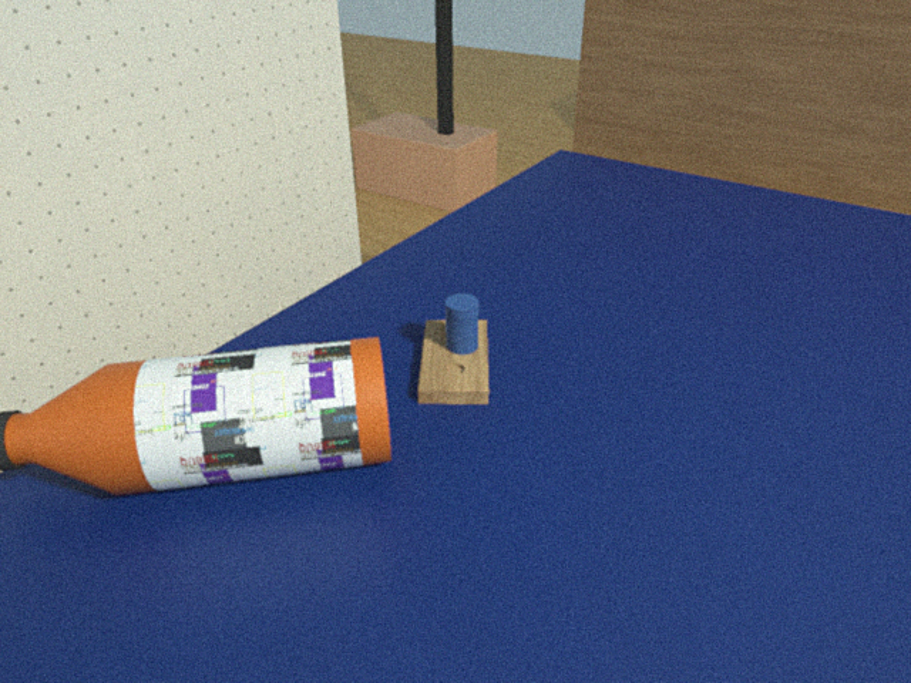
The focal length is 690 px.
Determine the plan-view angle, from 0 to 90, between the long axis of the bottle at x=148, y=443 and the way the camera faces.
81°
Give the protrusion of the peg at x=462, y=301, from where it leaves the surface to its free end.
3.4 centimeters
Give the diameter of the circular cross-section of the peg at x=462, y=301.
2.1 centimeters
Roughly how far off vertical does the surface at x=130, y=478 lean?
11°
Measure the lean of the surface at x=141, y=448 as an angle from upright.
19°
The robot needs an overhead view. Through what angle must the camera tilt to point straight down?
57°
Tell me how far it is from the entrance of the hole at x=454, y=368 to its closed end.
0.3 centimeters
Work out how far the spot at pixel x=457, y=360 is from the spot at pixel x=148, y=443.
19.2 centimeters
